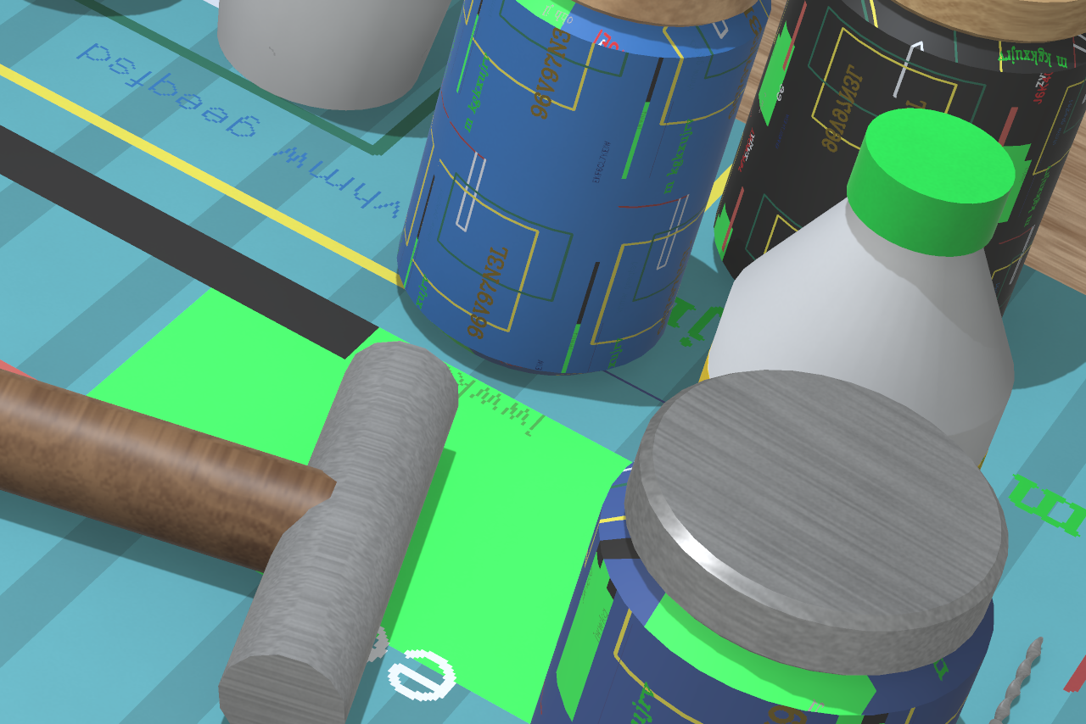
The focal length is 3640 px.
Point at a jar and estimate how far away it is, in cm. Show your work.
Location: (782, 565)
Endpoints: (589, 546), (1007, 546)
Size in the image = 1007 - 589 = 418 px
Physical size ≈ 7.6 cm
Distance from the camera = focal length · physical size / size in the image = 3640 · 7.6 / 418 = 66.2 cm
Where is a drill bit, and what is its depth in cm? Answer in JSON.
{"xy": [1017, 682], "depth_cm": 81.7}
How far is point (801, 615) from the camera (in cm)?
63.6
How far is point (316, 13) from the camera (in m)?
0.907
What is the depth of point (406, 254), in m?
0.868
